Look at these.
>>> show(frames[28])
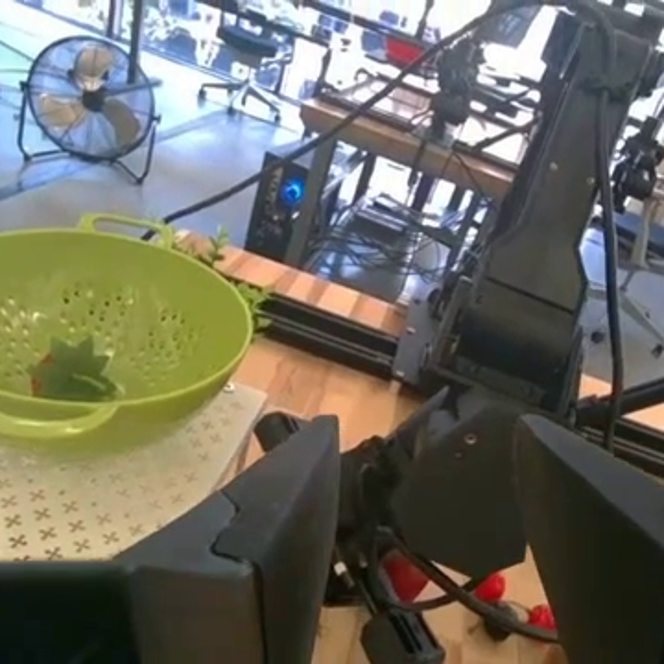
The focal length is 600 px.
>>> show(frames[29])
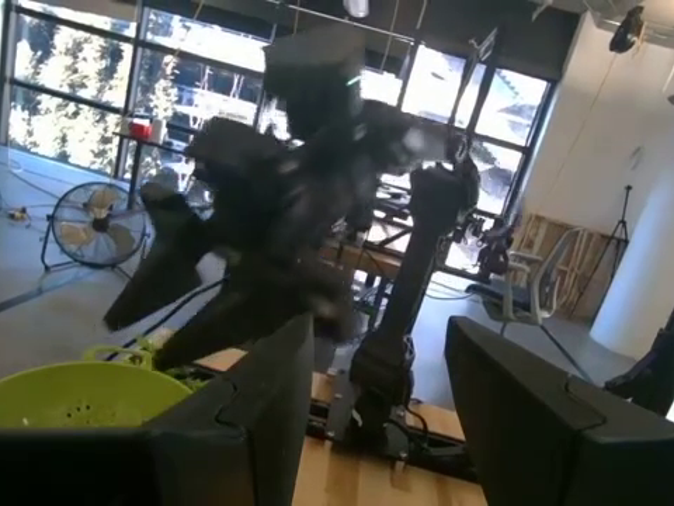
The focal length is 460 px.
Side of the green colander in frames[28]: left.
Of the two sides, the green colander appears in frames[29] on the left.
